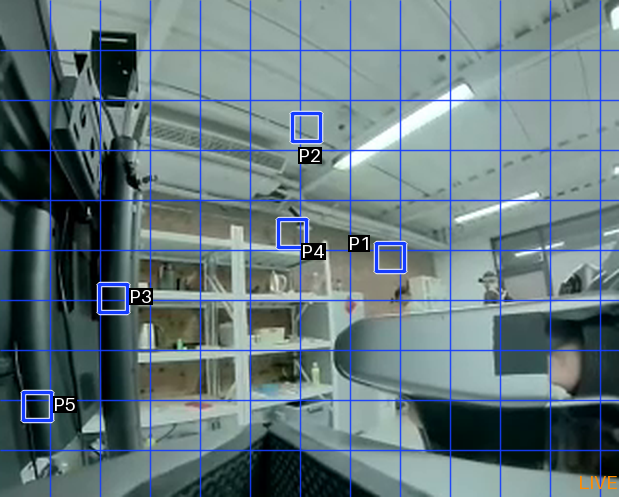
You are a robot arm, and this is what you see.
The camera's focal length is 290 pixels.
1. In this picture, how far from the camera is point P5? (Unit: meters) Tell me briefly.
About 0.21 metres.
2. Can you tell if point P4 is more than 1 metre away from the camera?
yes
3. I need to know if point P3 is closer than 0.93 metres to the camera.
yes
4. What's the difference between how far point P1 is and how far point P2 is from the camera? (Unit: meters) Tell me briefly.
It's 2.26 metres farther away.
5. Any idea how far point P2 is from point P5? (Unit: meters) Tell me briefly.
Straight line: 2.70 metres.
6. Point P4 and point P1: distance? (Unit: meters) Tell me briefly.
Roughly 2.01 metres.
